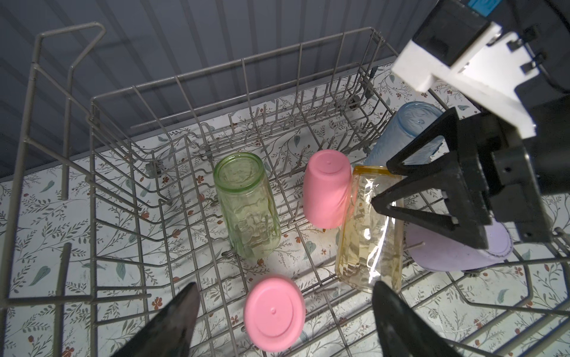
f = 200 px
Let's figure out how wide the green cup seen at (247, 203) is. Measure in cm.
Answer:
Roughly 6.4 cm.
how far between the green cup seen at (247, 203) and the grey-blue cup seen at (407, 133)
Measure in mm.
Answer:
Roughly 220 mm.
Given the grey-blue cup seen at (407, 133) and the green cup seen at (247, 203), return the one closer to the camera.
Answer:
The green cup.
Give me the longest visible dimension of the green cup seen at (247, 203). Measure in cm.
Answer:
Roughly 15.5 cm.
